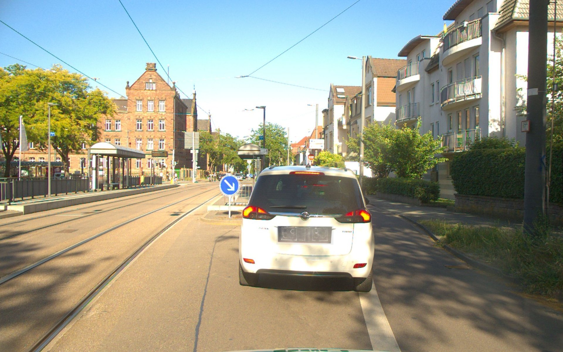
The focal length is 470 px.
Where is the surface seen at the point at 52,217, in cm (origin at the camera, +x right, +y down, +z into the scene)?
(-818, 147, 1660)

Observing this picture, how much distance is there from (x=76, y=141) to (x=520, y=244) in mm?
52424

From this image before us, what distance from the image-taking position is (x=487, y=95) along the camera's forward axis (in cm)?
2521

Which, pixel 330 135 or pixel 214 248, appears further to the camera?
pixel 330 135

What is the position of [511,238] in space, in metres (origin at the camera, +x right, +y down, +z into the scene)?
(4.54, 1.25, 9.55)

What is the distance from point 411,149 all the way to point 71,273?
22784 millimetres

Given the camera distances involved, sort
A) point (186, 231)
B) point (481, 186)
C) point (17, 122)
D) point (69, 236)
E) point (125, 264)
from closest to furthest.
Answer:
point (125, 264) → point (69, 236) → point (186, 231) → point (481, 186) → point (17, 122)

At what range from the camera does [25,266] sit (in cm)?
781

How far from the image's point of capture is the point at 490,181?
16.4 m

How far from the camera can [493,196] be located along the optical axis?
16.3m

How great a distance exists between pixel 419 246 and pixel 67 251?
7489mm

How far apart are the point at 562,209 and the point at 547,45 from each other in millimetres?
5823

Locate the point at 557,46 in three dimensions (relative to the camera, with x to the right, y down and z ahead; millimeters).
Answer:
(5048, -2240, 8808)

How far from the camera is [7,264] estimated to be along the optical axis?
26.4 feet

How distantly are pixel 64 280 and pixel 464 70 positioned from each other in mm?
26225

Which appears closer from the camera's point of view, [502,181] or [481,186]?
[502,181]

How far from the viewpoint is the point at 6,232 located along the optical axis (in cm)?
1248

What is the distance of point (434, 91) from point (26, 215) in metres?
27.1

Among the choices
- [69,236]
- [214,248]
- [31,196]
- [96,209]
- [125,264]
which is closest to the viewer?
[125,264]

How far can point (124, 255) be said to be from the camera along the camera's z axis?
898cm

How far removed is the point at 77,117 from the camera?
180 feet

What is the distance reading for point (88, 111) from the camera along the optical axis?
55.4m

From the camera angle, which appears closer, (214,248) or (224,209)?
(214,248)
